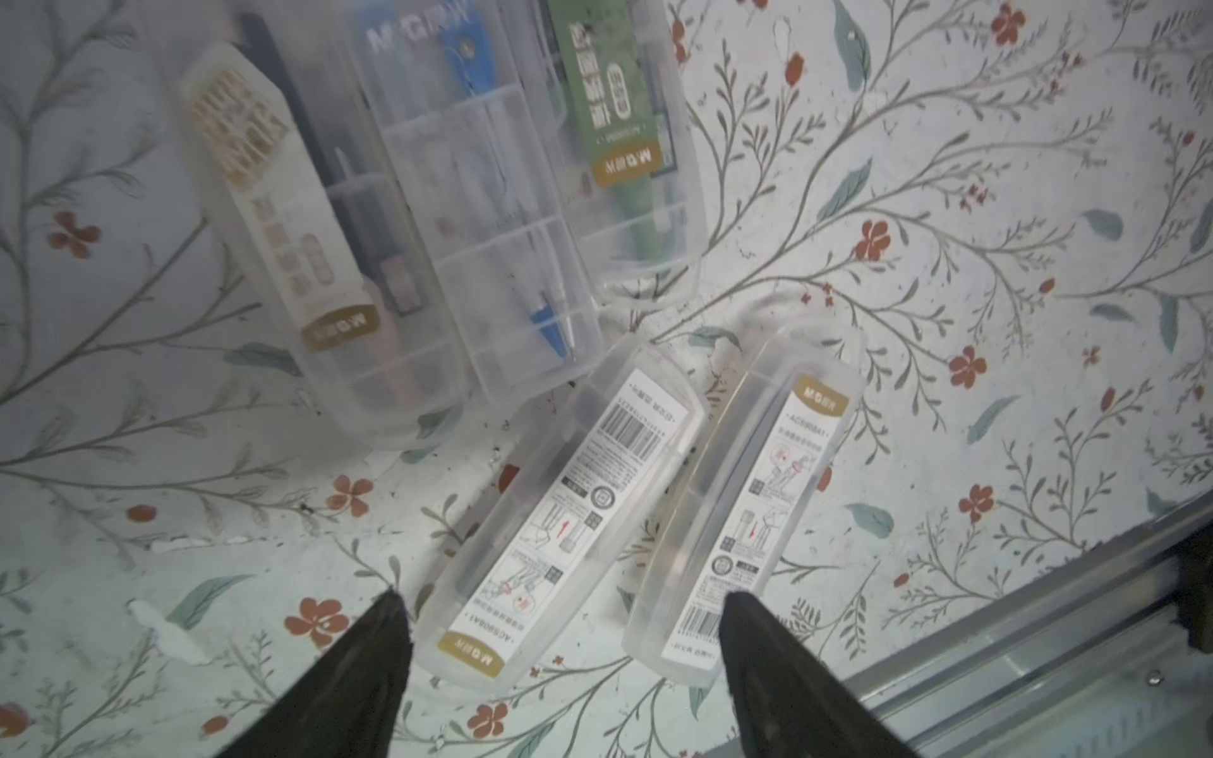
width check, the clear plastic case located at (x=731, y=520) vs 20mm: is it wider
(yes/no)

Yes.

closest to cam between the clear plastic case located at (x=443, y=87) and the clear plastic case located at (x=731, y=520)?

The clear plastic case located at (x=443, y=87).

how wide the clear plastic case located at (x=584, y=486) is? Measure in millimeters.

43mm.

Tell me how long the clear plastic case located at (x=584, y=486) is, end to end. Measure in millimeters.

125mm.

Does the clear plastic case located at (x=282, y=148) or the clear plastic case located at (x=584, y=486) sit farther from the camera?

The clear plastic case located at (x=584, y=486).

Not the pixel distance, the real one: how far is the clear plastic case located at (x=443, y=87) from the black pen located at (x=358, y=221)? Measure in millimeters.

42mm.

